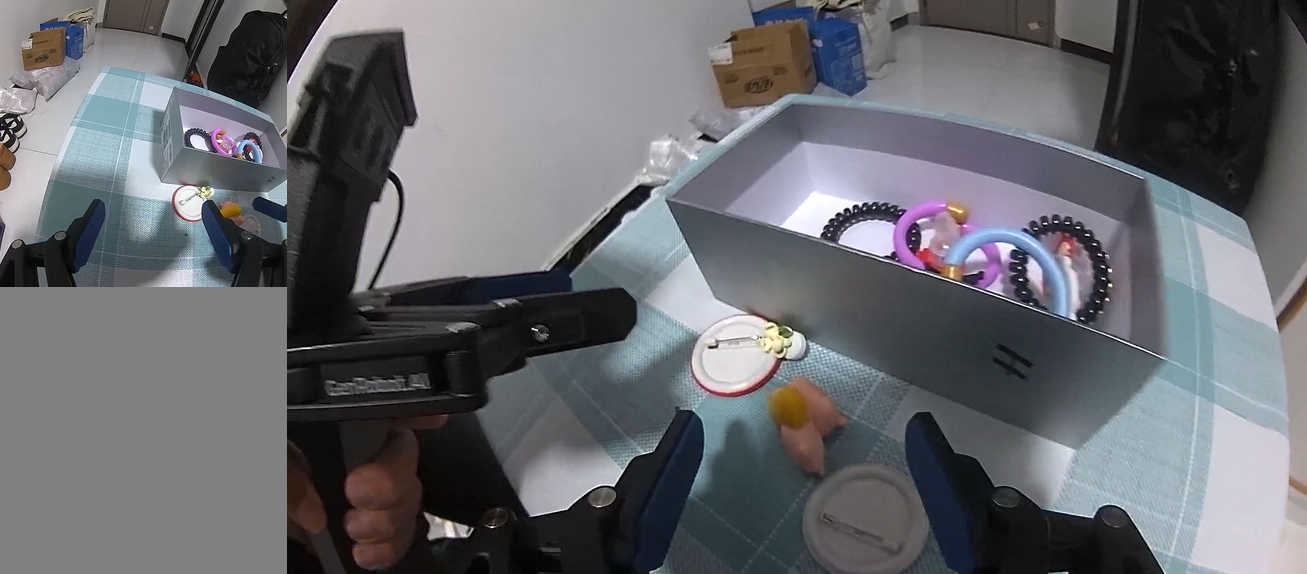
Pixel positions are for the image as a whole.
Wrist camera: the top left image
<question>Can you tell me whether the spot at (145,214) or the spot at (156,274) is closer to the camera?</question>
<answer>The spot at (156,274).</answer>
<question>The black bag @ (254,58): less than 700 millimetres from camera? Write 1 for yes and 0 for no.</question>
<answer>1</answer>
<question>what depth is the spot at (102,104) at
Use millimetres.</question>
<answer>231 millimetres.</answer>
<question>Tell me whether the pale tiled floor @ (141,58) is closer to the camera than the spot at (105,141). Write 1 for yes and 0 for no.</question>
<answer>0</answer>
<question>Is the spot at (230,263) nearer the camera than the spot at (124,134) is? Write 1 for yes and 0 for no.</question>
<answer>1</answer>
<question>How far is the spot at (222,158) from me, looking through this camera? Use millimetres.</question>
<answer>133 millimetres.</answer>
